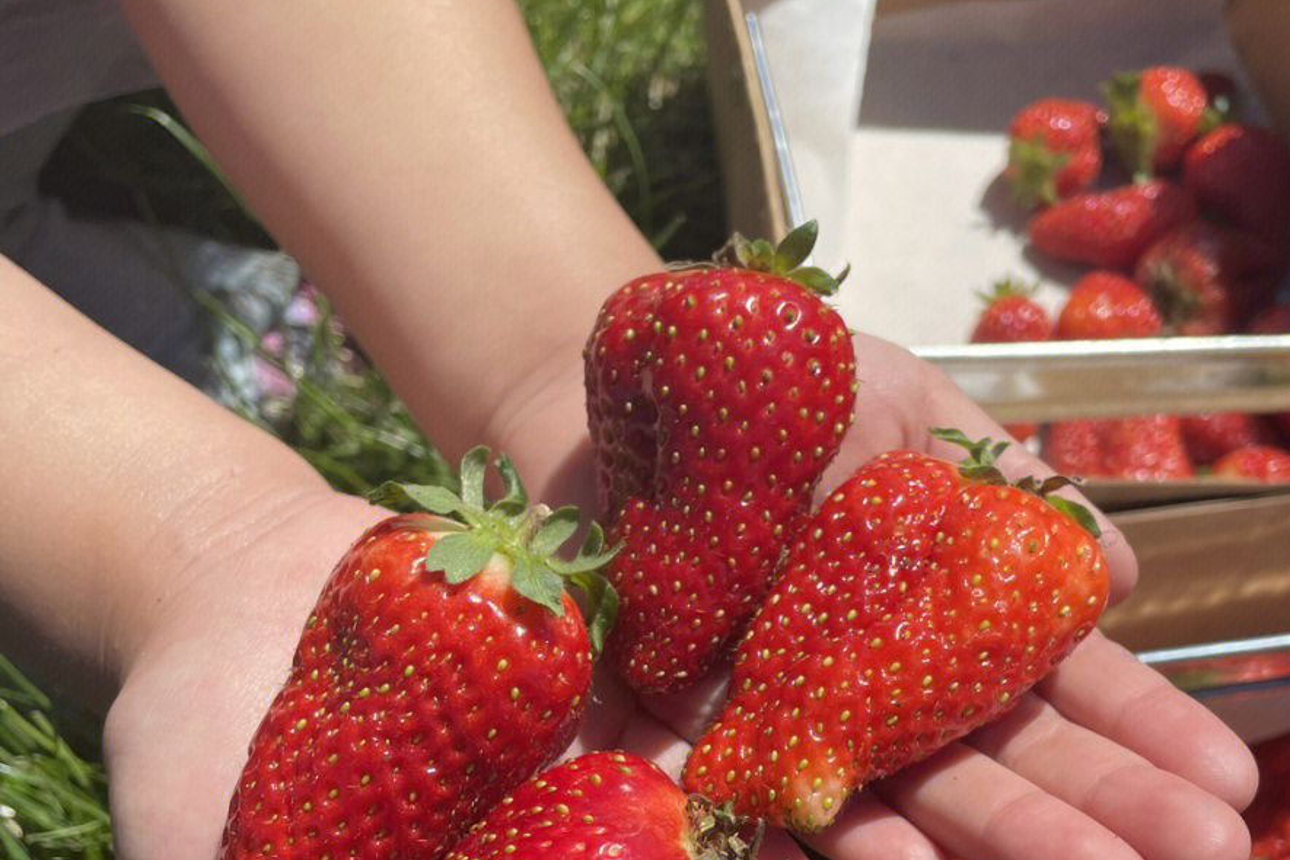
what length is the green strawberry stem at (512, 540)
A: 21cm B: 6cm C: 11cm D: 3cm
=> D
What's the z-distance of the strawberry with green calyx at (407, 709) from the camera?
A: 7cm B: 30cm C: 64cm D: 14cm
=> B
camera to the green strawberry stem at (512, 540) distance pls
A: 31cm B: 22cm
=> A
